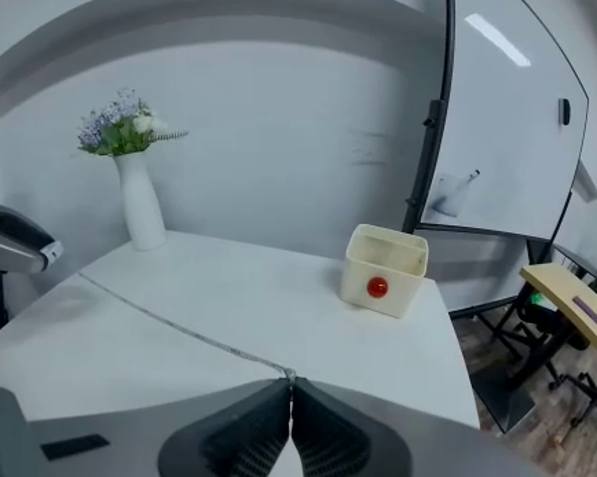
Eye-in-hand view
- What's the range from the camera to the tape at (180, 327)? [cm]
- Approximately 26.0 centimeters.
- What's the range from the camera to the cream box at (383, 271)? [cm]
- Approximately 28.0 centimeters.
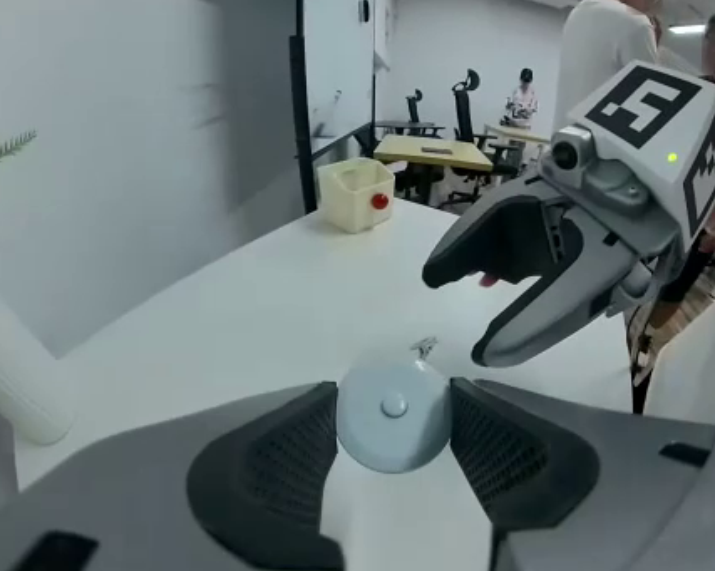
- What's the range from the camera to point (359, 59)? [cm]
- Approximately 93.6 centimeters.
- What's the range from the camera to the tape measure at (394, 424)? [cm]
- Approximately 9.0 centimeters.
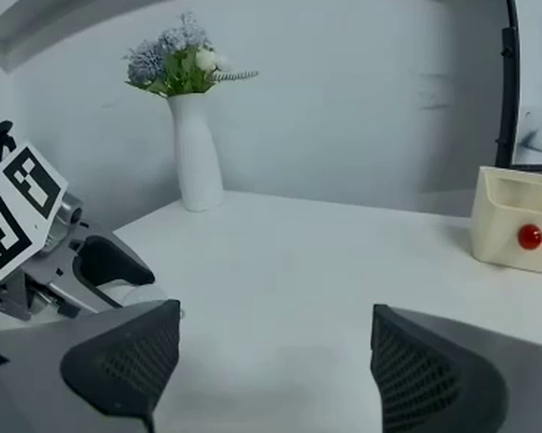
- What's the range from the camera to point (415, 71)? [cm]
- Approximately 54.1 centimeters.
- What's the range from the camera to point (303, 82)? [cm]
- Approximately 57.3 centimeters.
